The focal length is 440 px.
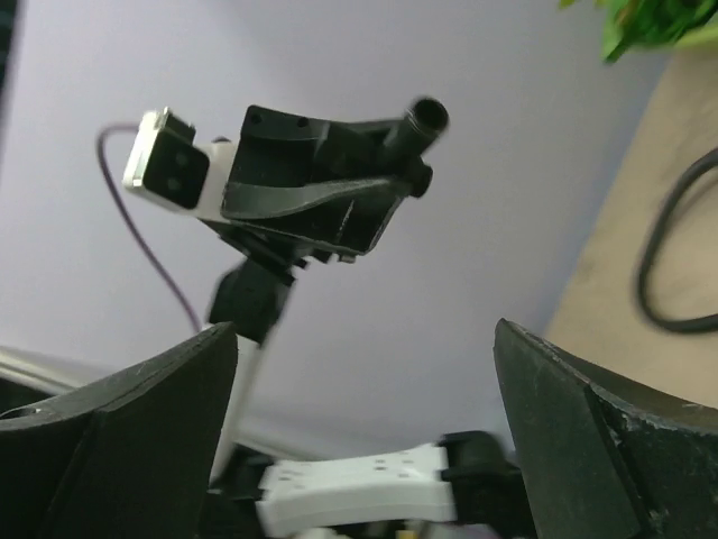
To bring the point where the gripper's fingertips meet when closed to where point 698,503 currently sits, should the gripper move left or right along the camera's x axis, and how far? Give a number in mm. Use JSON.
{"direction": "right", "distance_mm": 46}

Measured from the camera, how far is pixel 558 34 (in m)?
0.608

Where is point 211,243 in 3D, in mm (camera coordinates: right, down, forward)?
(-258, -55, 727)

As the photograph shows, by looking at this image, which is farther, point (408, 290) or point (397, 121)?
point (408, 290)

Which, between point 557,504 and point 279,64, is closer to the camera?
point 557,504

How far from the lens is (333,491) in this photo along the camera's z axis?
44.2 centimetres

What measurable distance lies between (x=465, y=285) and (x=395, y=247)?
0.127m

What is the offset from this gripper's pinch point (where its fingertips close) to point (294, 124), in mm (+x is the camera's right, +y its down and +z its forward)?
(-42, -108, 112)

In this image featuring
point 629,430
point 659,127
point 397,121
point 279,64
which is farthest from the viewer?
point 279,64

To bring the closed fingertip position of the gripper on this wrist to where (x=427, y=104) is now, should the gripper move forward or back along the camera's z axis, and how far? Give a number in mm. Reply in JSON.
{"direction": "forward", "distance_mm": 58}

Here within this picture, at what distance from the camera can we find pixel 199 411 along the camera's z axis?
116 millimetres

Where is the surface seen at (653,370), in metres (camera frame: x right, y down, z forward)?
(0.277, 0.091, 0.423)

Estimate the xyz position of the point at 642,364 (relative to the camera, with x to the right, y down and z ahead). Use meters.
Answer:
(0.278, 0.089, 0.443)

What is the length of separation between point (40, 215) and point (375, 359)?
63.2 cm

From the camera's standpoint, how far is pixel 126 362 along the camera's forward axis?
808mm

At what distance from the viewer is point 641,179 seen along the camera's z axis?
55.0cm

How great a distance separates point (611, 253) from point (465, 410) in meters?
0.353

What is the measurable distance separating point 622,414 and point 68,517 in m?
0.091

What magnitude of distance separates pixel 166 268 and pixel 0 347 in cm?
39.5

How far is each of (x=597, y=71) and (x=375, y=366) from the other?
1.830 feet

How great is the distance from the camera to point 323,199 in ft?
0.800

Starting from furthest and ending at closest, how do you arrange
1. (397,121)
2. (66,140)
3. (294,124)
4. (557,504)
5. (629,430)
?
1. (66,140)
2. (294,124)
3. (397,121)
4. (557,504)
5. (629,430)

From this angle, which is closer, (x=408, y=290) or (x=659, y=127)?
(x=659, y=127)

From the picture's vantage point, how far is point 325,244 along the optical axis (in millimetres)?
276

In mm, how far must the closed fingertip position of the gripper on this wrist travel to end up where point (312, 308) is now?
600

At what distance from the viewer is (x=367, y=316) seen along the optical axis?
0.735m

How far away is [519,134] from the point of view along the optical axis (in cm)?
64.4
